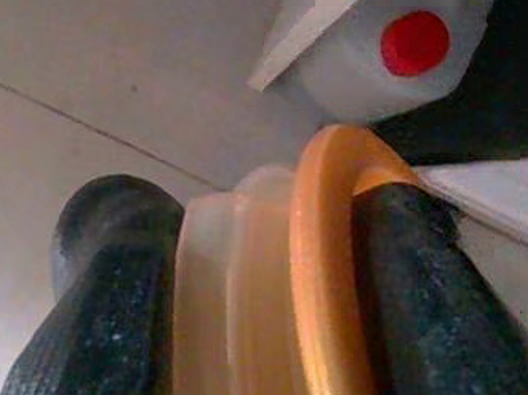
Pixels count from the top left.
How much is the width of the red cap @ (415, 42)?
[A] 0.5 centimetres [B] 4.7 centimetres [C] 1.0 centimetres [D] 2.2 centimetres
B
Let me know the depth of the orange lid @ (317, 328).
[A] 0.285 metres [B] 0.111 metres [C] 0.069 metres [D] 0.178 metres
C
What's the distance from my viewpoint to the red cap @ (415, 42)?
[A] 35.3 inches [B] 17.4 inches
B
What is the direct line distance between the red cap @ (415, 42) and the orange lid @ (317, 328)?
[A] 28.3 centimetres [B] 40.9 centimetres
B
